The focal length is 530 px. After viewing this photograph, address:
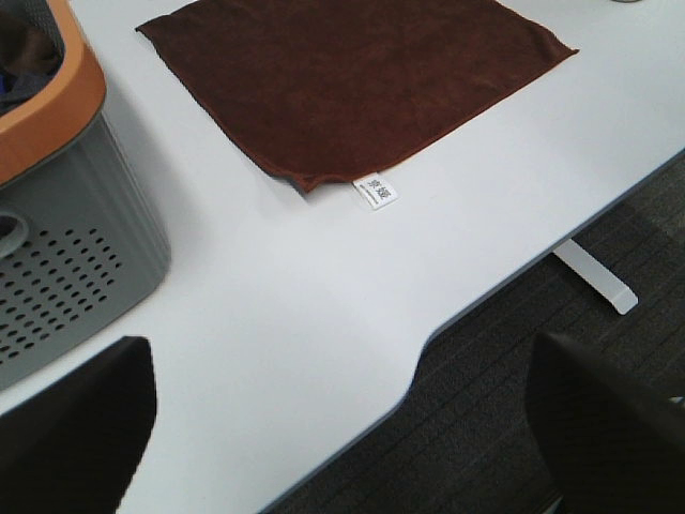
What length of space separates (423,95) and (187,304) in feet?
0.962

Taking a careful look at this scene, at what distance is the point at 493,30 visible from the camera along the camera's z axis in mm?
563

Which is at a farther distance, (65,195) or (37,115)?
(65,195)

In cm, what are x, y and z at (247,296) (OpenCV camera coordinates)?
(-7.0, 4.7, 40.0)

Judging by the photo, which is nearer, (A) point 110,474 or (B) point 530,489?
(A) point 110,474

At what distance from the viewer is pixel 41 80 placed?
442 millimetres

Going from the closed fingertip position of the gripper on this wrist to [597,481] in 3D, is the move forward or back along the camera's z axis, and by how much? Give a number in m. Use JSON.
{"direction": "back", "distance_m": 0.027}

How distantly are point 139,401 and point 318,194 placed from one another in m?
0.349

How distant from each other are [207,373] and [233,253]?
0.098 m

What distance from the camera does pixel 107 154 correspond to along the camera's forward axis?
0.301 meters

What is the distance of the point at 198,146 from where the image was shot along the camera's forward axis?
1.604 ft

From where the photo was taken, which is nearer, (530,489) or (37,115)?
(37,115)

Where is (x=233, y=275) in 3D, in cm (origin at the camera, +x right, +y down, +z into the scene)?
(-8.3, 3.3, 41.0)

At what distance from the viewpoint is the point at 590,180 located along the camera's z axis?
0.450m

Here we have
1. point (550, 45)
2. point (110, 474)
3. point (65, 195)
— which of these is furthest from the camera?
point (550, 45)

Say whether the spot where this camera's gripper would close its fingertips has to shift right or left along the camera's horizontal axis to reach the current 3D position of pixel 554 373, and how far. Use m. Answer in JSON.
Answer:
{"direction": "right", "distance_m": 0.044}

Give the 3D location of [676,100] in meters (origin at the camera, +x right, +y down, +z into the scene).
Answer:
(0.315, -0.125, 0.499)

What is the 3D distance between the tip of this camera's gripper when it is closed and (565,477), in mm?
50

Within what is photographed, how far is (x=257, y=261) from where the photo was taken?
1.366 feet

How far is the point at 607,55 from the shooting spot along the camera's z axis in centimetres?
53.8

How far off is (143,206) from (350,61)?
0.282 metres

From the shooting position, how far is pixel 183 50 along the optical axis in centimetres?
56.4

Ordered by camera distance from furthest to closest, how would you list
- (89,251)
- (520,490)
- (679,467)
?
(520,490), (89,251), (679,467)

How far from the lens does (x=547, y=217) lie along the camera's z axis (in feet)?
1.410

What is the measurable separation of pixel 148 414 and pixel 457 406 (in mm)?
978

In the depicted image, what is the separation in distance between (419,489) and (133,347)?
949mm

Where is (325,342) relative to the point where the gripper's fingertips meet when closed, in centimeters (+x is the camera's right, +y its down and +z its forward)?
(-1.0, 4.6, 25.6)
